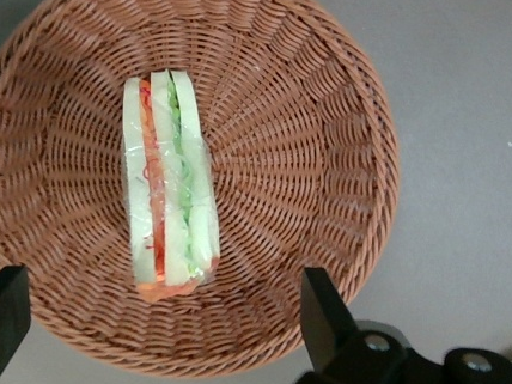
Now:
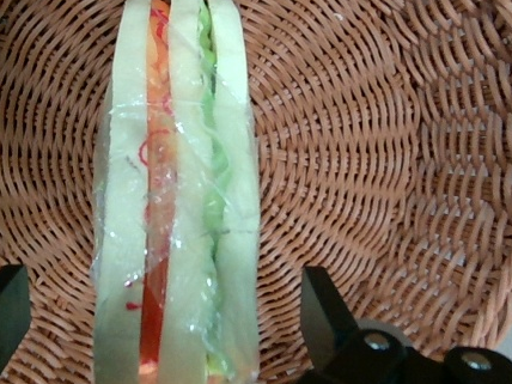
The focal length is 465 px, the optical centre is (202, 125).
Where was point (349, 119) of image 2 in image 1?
[274, 130]
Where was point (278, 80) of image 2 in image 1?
[225, 114]
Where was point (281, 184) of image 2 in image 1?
[239, 177]
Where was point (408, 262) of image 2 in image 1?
[330, 214]
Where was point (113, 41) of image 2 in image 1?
[121, 106]
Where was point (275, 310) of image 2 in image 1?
[252, 259]
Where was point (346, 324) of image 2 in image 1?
on the gripper
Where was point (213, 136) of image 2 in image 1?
[181, 158]
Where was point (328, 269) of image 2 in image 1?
[281, 227]
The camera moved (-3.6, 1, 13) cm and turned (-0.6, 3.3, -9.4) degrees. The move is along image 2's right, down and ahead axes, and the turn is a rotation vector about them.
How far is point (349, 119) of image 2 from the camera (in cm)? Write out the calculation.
In image 1: (274, 130)
Lens distortion: small
Corrected for the turn = (274, 130) rotated by (0.6, -3.3, 9.4) degrees = (246, 135)
Disparity in x = 246 − 349 = -103 px
Pixels from centre = 246 − 202 = 44 px
Depth = (focal length × move right − pixels from centre × move ahead) ÷ disparity = (465 × (-3.6) − 44 × 13) ÷ (-103) = (-1674 − 572) ÷ (-103) = -2246 ÷ (-103) = 21.8 cm
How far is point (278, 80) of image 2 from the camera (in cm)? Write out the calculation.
In image 1: (225, 114)
Lens distortion: small
Corrected for the turn = (225, 114) rotated by (0.6, -3.3, 9.4) degrees = (200, 111)
Disparity in x = 200 − 278 = -78 px
Pixels from centre = 200 − 202 = -2 px
Depth = (focal length × move right − pixels from centre × move ahead) ÷ disparity = (465 × (-3.6) − (-2) × 13) ÷ (-78) = (-1674 − (-26)) ÷ (-78) = -1648 ÷ (-78) = 21.1 cm
